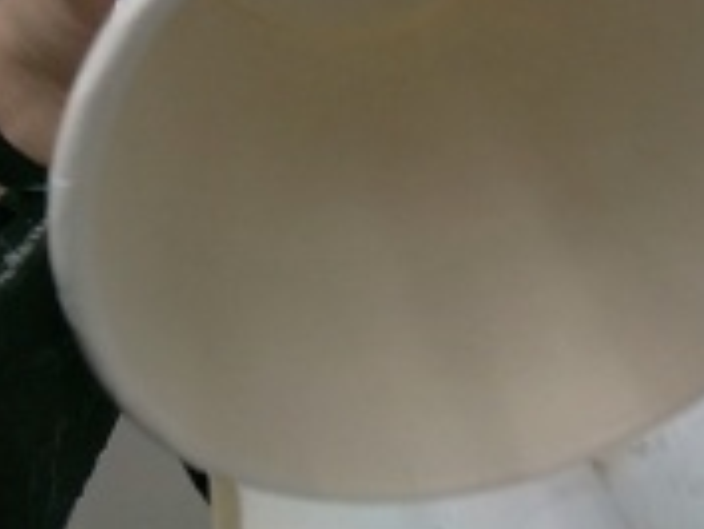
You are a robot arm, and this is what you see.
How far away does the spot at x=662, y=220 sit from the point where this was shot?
roughly 0.111 metres

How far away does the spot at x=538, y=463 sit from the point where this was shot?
roughly 0.108 metres

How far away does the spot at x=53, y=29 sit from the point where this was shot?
roughly 0.246 metres

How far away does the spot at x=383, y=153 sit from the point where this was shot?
roughly 0.129 metres

